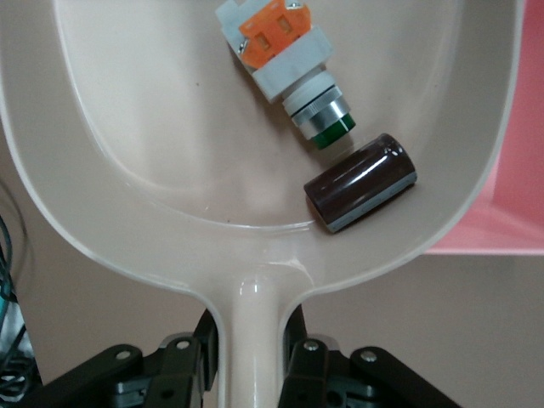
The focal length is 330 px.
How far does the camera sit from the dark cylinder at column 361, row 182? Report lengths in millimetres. Depth: 170mm.
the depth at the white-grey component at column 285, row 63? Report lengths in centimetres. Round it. Estimated at 17cm.
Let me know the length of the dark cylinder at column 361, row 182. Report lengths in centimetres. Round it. around 5cm
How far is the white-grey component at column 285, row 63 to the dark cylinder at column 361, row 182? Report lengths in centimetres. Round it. roughly 7cm
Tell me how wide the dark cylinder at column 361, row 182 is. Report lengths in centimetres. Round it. Somewhere near 3cm.
